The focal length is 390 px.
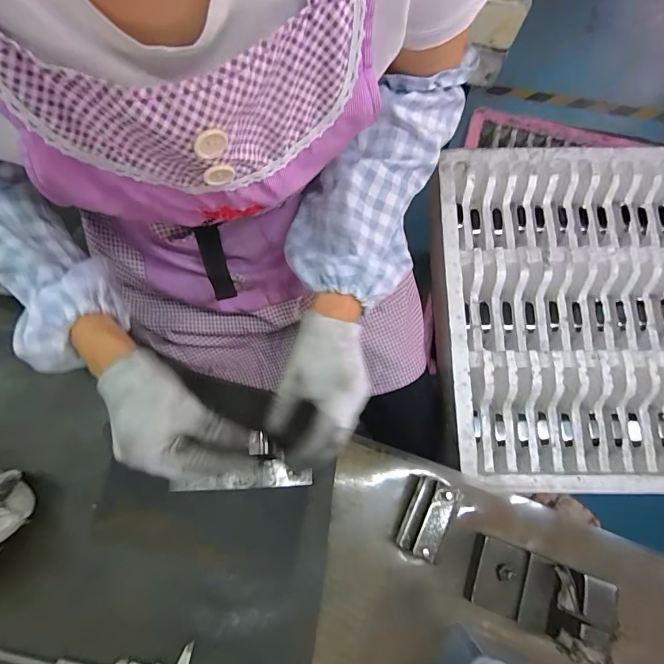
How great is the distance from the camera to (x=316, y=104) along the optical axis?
0.856 ft

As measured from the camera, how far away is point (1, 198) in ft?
1.043

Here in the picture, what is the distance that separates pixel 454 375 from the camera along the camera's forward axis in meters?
0.587

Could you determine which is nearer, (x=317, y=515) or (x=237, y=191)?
(x=237, y=191)

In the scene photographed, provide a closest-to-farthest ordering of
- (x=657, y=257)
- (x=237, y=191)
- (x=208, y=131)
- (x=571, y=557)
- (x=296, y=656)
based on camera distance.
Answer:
1. (x=208, y=131)
2. (x=237, y=191)
3. (x=296, y=656)
4. (x=571, y=557)
5. (x=657, y=257)

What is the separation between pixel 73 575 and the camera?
0.364 m

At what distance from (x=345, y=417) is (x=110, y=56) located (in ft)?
0.903

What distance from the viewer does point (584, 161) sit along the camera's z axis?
0.694 m

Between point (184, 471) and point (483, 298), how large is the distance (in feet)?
1.736

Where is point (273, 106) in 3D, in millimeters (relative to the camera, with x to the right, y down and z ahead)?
(-35, -132, 242)

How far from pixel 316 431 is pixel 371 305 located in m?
0.126

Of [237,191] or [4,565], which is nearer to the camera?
[237,191]

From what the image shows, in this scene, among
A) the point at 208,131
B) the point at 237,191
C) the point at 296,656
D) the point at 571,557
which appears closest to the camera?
the point at 208,131

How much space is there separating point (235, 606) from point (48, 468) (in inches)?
9.58

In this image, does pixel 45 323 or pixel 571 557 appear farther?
pixel 571 557

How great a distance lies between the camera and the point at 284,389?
1.106ft

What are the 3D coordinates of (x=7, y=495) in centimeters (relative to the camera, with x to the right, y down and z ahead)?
(-30.3, 15.2, 34.2)

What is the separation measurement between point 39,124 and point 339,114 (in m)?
0.176

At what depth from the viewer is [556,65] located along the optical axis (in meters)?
1.831

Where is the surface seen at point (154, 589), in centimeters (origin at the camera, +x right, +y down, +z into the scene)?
(-17.2, 25.0, 35.6)

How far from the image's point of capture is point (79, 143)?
0.235 metres

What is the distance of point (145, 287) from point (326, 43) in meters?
0.354

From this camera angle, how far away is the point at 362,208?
1.166 feet
